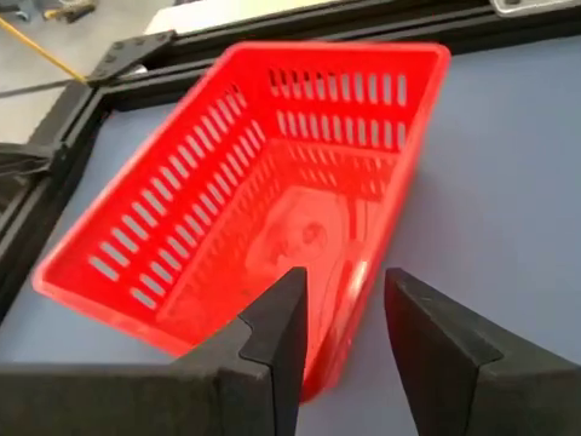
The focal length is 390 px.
Measured from the camera, the point at column 170, row 46 is 0.273 m away.
Measured from the camera, the point at column 5, row 127 is 1.807 m away.
Measured from the camera, the point at column 522, row 121 is 0.173 m away.
Measured from the camera, the point at column 251, row 321 is 0.074 m away.
Measured from the camera, the point at column 201, row 351 is 0.063 m away.
Measured from the camera, the point at column 453, row 393 is 0.064 m away.
